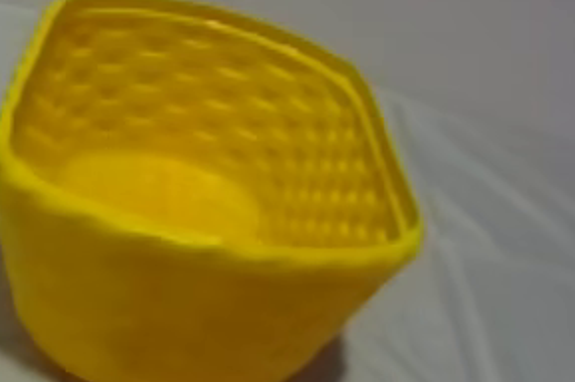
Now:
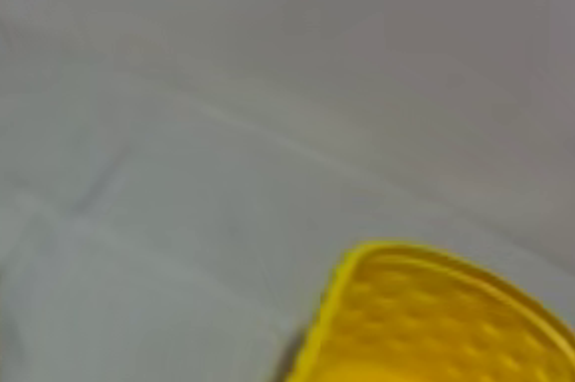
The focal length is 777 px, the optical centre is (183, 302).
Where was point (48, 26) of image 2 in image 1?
out of view
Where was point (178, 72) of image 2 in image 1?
out of view
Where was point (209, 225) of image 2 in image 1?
out of view
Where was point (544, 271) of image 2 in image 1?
hidden
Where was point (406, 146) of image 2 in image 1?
out of view
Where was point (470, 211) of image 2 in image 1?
hidden
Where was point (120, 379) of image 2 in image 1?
out of view
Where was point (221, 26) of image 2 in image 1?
out of view
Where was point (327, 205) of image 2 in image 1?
hidden
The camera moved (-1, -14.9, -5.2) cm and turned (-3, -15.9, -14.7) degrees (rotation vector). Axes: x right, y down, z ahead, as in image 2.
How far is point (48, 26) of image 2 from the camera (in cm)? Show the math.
Same point in image 1: out of view, so can't triangulate
Depth: about 66.4 cm
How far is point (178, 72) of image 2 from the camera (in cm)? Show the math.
Same point in image 1: out of view, so can't triangulate
Depth: about 64.9 cm
